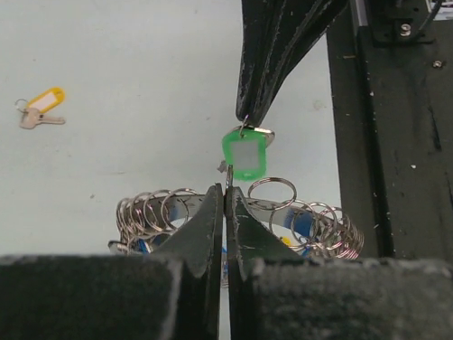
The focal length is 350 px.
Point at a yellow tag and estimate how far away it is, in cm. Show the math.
Location: (51, 97)
Opposite edges: (35, 108), (62, 91)
Size in pixels = √((62 − 35)² + (108 − 91)²) = 32 px
Real size ≈ 3.7 cm
Depth = focal length × real size ÷ size in pixels = 350 × 3.7 ÷ 32 = 40.5 cm
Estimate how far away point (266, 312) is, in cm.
3.3
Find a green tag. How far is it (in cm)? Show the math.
Location: (244, 148)
Opposite edges: (244, 129), (244, 180)
Size in pixels = 180 − 129 = 51 px
Real size ≈ 2.7 cm
Depth = focal length × real size ÷ size in pixels = 350 × 2.7 ÷ 51 = 18.5 cm
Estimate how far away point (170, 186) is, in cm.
35.9
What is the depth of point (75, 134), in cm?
39.4
